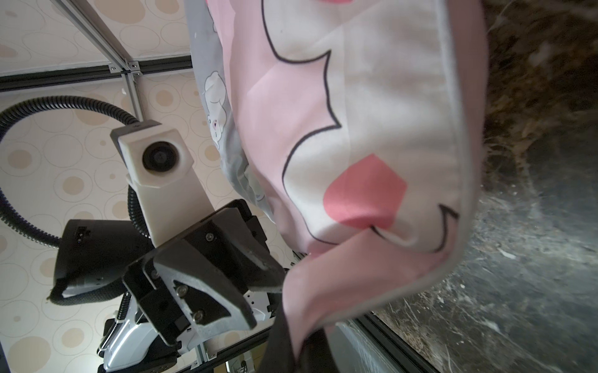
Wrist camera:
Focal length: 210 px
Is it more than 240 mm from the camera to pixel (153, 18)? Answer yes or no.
yes
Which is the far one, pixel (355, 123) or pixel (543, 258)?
pixel (543, 258)
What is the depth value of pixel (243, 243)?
145 mm
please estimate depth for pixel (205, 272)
130 mm
